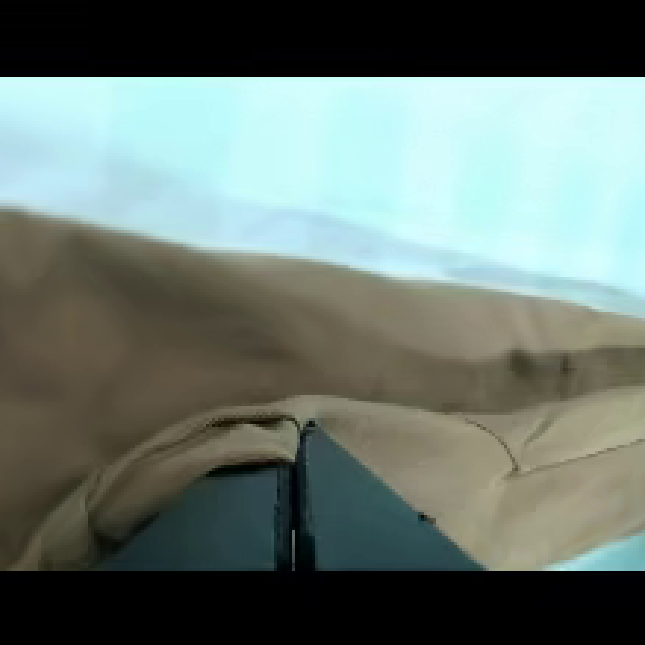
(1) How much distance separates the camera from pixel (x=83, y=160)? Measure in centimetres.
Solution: Approximately 18.2 centimetres.
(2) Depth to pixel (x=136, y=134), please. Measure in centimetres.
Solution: Depth: 19.0 centimetres.
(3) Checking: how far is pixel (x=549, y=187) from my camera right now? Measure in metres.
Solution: 0.332 metres or so.
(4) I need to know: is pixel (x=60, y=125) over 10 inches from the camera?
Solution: Nope
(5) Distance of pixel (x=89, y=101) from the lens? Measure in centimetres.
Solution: 18.0 centimetres or so.
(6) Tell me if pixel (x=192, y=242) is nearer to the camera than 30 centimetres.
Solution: Yep
